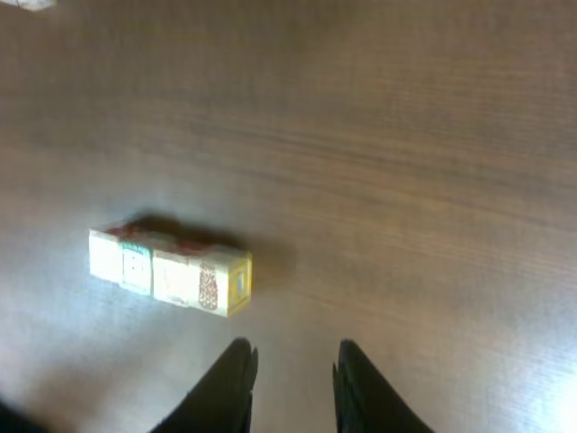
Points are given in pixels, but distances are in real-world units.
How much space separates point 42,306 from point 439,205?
1.230 feet

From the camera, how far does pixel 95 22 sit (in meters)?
0.284

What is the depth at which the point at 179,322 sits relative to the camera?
1.005 ft

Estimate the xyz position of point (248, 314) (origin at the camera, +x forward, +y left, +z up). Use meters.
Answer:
(0.277, 0.028, -0.069)

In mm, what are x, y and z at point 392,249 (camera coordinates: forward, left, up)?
(225, -60, -19)

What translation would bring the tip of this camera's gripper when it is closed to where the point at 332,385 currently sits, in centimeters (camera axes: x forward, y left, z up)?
(16.5, -2.9, -7.8)

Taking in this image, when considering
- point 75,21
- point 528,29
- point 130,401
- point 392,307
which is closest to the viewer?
point 528,29

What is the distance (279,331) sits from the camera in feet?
0.882

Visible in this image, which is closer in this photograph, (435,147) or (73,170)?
(435,147)

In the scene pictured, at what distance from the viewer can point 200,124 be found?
263 mm

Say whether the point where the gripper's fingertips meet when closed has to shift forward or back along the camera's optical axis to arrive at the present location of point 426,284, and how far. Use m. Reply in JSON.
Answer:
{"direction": "forward", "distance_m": 0.126}

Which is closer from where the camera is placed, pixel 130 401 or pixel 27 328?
pixel 130 401

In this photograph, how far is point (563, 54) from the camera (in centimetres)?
17.5

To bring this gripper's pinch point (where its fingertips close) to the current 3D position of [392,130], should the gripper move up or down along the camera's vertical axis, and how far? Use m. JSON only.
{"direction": "up", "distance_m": 0.082}

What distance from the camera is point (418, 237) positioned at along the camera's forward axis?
0.714 ft

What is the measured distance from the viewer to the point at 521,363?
208mm

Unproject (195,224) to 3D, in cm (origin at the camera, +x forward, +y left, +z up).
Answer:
(28.1, 6.7, -0.6)

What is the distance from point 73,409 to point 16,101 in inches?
11.83

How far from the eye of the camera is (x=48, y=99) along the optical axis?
320 millimetres

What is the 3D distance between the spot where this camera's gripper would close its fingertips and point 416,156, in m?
0.149

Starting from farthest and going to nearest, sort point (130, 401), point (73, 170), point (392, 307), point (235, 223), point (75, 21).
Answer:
point (130, 401) > point (73, 170) > point (75, 21) > point (235, 223) > point (392, 307)

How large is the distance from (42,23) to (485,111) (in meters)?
0.329

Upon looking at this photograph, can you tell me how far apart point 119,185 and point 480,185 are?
0.254 m

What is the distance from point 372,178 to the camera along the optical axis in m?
0.222

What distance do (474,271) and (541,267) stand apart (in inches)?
1.24

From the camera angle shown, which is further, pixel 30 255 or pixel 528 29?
pixel 30 255

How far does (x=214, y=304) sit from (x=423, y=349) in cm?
13.0
